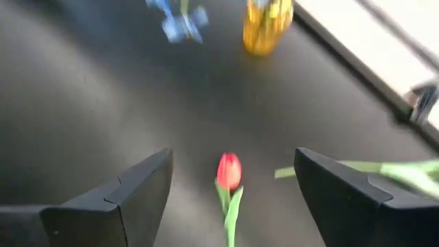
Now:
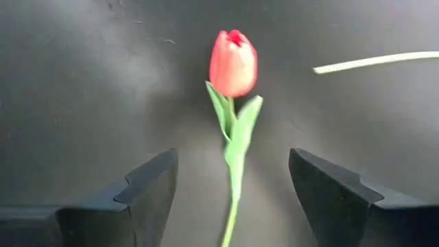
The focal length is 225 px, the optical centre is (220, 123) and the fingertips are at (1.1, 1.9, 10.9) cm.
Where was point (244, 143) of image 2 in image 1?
[235, 214]
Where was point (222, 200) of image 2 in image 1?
out of view
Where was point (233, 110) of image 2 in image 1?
[229, 196]
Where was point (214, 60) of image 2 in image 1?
[219, 168]
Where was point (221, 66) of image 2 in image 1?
[223, 171]
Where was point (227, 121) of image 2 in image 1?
[226, 203]
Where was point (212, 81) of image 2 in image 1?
[217, 179]
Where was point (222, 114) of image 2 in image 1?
[223, 200]
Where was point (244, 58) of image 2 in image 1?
[235, 168]
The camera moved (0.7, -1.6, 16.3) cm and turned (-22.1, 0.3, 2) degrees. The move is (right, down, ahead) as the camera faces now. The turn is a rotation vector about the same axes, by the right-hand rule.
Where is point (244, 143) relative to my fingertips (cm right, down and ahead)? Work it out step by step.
Same point in image 1: (235, 214)
Lens distortion: small, but there's too little parallax to triangulate reliably
Depth ≈ 20.2 cm
Right of the camera = (x - centre x) * depth / focal length = (244 - 220) * 20.2 / 225 = 2.2 cm
Down from the camera = (y - centre y) * depth / focal length = (143 - 123) * 20.2 / 225 = 1.8 cm
Offset = (right, down, depth) - fingertips = (2.2, 1.8, 20.2) - (1.1, 1.9, 10.9) = (1.1, -0.1, 9.3) cm
Would closing now pinch that exact spot? no
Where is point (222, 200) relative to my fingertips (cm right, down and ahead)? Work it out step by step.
Same point in image 1: out of view, so can't triangulate
Depth ≈ 21.9 cm
Right of the camera = (x - centre x) * depth / focal length = (222 - 220) * 21.9 / 225 = 0.2 cm
Down from the camera = (y - centre y) * depth / focal length = (200 - 123) * 21.9 / 225 = 7.5 cm
Offset = (right, down, depth) - fingertips = (0.2, 7.5, 21.9) - (1.1, 1.9, 10.9) = (-0.9, 5.6, 11.0) cm
Would closing now pinch that exact spot? no
